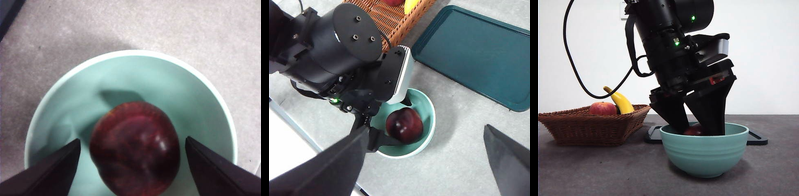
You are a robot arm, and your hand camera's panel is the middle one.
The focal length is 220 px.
By how much, and which way, is the dark tray located at (487, 53) off to the side of the gripper, in centimeters?
Right 12.3 centimetres

how far do I still have to push forward to be even with the dark tray located at (487, 53)
In centimeters, please.
32.0 centimetres

